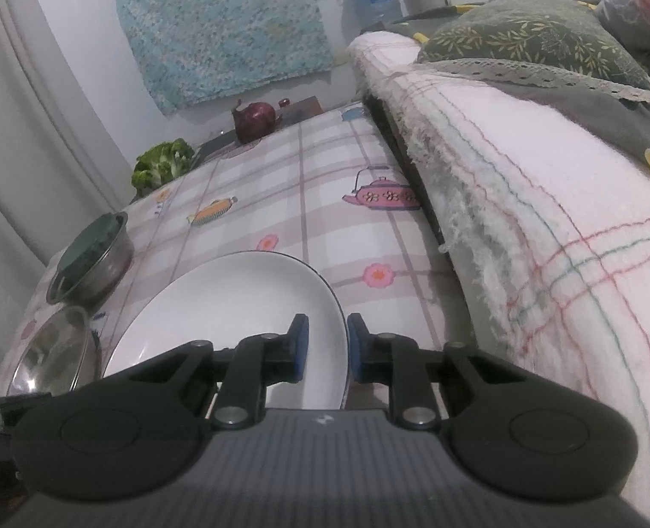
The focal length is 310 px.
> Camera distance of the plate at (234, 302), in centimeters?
19.8 cm
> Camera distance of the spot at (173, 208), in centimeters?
42.8 cm
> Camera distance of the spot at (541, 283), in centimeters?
10.4 cm
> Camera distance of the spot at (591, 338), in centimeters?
7.7 cm
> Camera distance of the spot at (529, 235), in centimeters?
11.9 cm
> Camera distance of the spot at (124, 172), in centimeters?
154.6 cm
